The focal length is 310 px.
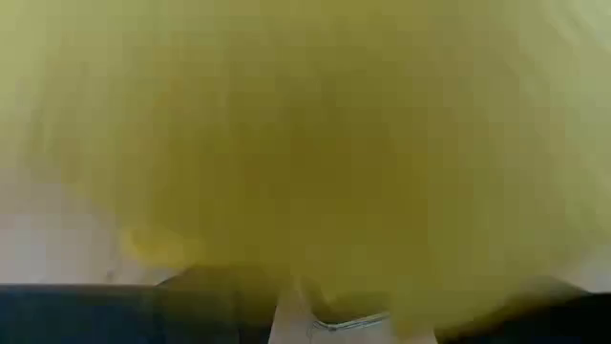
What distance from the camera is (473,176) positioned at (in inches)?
4.92

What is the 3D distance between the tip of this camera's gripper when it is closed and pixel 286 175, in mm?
28

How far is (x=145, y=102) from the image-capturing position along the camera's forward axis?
0.402 ft

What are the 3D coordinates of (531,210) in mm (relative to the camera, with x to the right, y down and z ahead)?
(89, 14, 122)

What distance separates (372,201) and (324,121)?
38mm

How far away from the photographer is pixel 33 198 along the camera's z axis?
0.106 meters

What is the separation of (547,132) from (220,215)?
0.143m

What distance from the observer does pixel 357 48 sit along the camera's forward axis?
14.1cm

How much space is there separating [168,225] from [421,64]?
126 mm

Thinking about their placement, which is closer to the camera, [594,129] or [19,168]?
[19,168]

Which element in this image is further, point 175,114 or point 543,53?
point 543,53

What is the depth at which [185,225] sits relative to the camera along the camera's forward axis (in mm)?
108

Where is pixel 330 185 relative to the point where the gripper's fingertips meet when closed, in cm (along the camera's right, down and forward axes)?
(-0.2, -1.5, 0.9)

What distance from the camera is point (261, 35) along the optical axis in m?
0.138

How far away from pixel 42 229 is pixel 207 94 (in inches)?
2.94

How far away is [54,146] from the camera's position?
113mm

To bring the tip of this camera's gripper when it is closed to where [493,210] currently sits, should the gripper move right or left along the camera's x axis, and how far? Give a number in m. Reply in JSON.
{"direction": "right", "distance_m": 0.063}

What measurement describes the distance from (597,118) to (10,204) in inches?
9.45

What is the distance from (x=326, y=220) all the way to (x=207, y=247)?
0.043 m

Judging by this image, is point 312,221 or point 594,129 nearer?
point 312,221

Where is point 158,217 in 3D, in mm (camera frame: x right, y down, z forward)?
(-53, 15, 108)

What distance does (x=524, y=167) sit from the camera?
128mm

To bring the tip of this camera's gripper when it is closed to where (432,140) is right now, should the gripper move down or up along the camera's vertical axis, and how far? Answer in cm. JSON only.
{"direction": "up", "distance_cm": 3.4}

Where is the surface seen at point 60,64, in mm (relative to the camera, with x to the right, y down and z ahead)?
(-100, -45, 124)

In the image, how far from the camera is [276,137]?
0.124m
